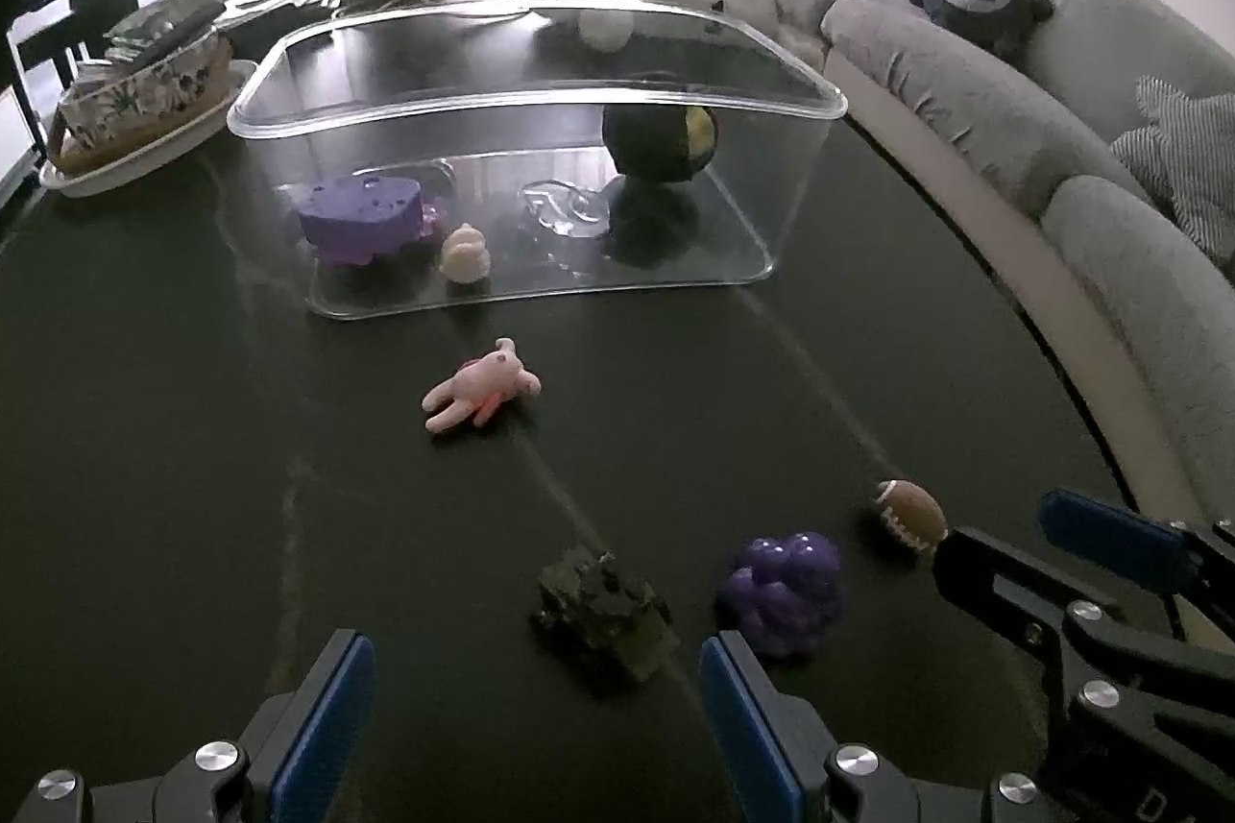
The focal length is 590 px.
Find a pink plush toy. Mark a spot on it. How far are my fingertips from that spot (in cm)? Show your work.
Where the fingertips would meet: pixel (533, 639), depth ≈ 13.1 cm
Pink plush toy: pixel (483, 396), depth ≈ 19.7 cm
Ahead = object depth - fingertip depth = 19.7 - 13.1 = 6.6 cm
Right of the fingertips ≈ -1.7 cm
Down from the fingertips ≈ -6.5 cm
Distance = √(ahead² + right² + down²) = √(6.6² + (-1.7)² + (-6.5)²) = 9.4 cm
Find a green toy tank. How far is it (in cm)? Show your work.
Position in the image: (603, 618)
Edge pixels: (544, 568), (659, 670)
Size in pixels = √((659 - 544)² + (670 - 568)²) = 154 px
Actual size ≈ 4.1 cm
Depth = focal length · actual size / size in pixels = 590 · 4.1 / 154 = 15.7 cm
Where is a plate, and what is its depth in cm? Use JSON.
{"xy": [141, 159], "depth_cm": 30.9}
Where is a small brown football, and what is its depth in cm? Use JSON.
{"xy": [910, 513], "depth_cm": 17.0}
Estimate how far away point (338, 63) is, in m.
0.237
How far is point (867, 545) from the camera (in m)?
0.182
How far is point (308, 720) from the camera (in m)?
0.085
